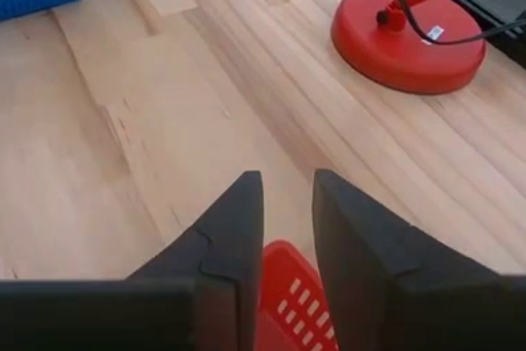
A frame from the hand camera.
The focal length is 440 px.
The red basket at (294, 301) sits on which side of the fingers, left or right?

right

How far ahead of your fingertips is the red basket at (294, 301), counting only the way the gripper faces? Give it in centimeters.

~8.8 centimeters

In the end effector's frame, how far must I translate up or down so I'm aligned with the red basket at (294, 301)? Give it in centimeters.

12.1 centimeters down

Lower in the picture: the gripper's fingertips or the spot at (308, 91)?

the gripper's fingertips

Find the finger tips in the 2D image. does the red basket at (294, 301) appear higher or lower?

lower

